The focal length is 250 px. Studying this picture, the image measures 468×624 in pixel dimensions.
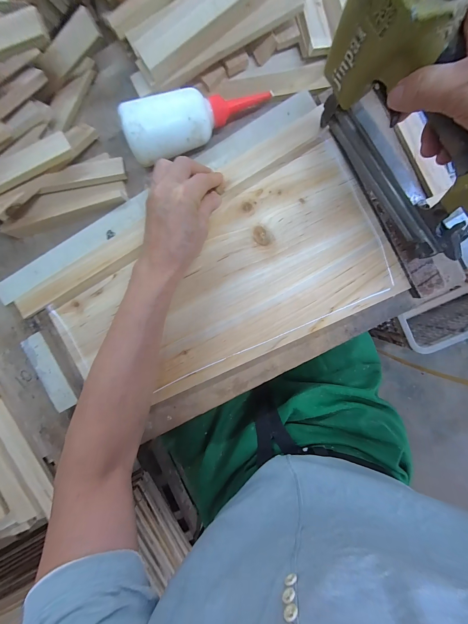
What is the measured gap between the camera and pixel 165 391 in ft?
1.080

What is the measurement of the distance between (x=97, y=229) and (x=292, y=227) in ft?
0.806

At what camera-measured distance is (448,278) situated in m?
0.328

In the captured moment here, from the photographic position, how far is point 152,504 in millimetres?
563

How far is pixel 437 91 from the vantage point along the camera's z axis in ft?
0.541

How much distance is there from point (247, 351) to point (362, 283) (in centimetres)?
17.2

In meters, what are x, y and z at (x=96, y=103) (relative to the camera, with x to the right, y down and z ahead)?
(-0.183, -0.277, 0.336)

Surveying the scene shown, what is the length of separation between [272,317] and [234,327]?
0.052m

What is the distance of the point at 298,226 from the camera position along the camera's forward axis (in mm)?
321

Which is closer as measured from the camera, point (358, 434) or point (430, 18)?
point (430, 18)

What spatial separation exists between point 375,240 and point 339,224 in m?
0.049

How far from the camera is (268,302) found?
32.7cm

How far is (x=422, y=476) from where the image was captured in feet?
3.449

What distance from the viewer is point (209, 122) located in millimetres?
292

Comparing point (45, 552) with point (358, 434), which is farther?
point (358, 434)

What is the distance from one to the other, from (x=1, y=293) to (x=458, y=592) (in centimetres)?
49.9

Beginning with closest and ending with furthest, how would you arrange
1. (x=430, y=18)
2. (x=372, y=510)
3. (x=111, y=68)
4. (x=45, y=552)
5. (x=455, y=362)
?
1. (x=430, y=18)
2. (x=45, y=552)
3. (x=372, y=510)
4. (x=111, y=68)
5. (x=455, y=362)

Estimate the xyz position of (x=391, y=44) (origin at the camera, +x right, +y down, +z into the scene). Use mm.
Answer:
(108, -185, 174)

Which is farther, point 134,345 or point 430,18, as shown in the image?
point 134,345

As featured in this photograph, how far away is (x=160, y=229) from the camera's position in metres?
0.255

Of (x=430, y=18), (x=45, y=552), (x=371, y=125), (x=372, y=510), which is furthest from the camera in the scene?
(x=371, y=125)

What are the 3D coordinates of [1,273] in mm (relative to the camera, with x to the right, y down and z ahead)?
(-313, -52, 341)

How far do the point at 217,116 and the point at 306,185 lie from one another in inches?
5.25
